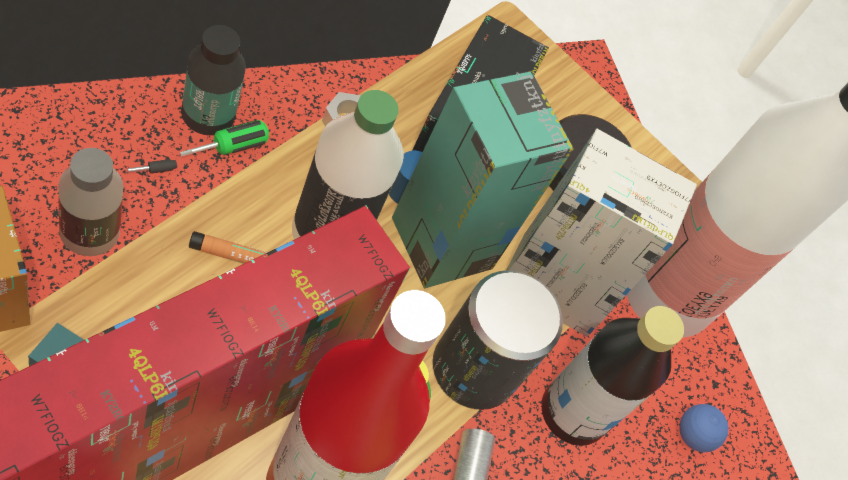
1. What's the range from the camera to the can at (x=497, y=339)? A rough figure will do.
The can at (x=497, y=339) appears at a camera distance of 0.84 m.
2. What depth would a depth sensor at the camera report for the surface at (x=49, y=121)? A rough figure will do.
The surface at (x=49, y=121) appears at a camera distance of 0.95 m.
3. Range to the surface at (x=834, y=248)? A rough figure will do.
The distance between the camera and the surface at (x=834, y=248) comes out to 1.97 m.
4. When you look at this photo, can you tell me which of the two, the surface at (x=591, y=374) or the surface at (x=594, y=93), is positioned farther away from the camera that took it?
For the surface at (x=591, y=374) versus the surface at (x=594, y=93), the deeper object is the surface at (x=594, y=93).
